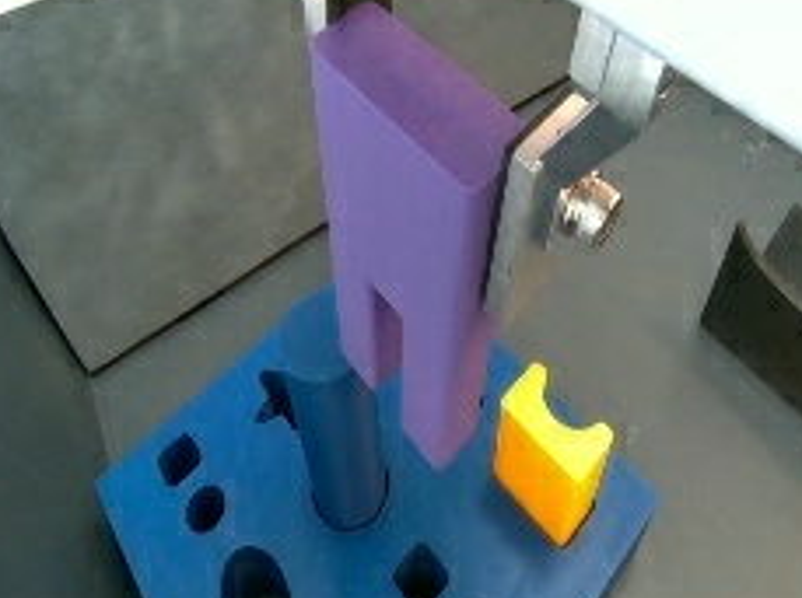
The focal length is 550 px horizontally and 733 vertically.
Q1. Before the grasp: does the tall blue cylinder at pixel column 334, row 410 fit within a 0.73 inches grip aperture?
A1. No.

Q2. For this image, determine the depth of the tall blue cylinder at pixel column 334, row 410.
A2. About 9.3 inches.

